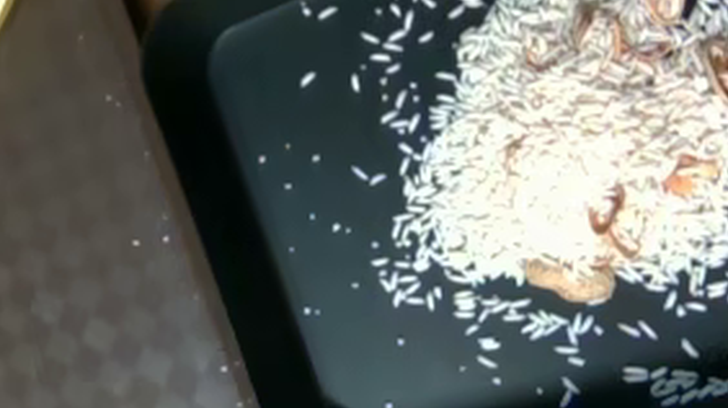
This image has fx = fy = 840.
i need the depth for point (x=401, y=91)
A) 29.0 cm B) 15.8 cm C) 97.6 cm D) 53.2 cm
A

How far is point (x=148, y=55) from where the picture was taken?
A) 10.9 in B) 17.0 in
A

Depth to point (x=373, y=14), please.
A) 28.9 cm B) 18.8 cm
A

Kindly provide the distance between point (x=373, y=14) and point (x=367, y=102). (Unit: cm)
3.0 cm

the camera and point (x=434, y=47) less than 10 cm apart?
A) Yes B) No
B

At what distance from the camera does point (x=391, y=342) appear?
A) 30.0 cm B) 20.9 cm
A

